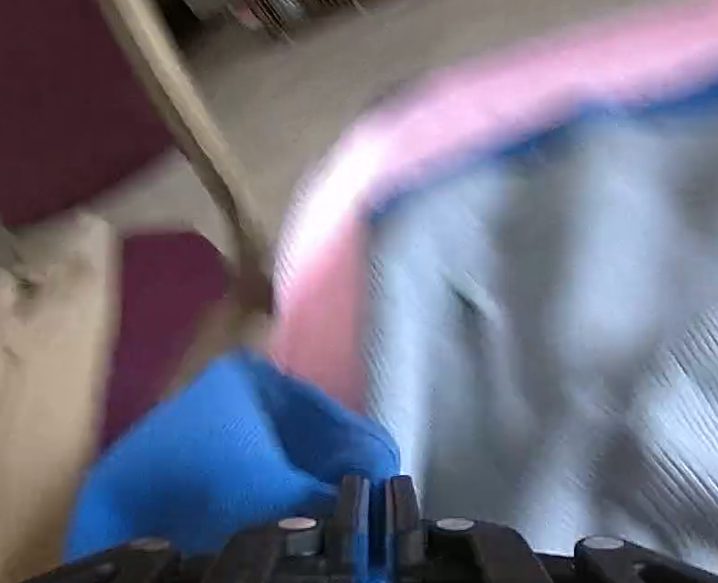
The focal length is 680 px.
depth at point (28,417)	0.370 meters.
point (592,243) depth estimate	0.305 meters.
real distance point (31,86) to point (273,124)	1.360 meters.
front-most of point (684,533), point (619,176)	Point (684,533).
